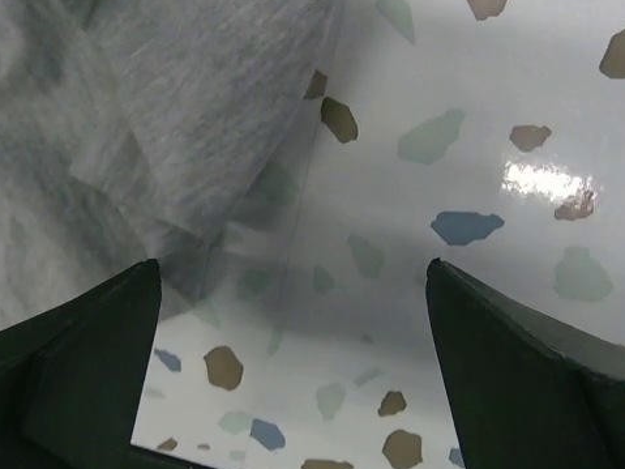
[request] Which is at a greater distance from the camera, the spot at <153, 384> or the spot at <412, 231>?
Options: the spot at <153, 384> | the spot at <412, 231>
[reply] the spot at <153, 384>
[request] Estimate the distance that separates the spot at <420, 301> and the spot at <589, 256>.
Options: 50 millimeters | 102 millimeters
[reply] 50 millimeters
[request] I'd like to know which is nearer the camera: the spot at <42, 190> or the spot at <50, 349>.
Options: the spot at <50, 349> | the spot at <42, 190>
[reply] the spot at <50, 349>
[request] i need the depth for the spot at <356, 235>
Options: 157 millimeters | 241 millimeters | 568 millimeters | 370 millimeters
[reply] 157 millimeters
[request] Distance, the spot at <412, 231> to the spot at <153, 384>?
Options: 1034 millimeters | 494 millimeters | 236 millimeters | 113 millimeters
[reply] 113 millimeters
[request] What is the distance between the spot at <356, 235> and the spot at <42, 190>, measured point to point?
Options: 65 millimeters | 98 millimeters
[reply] 98 millimeters
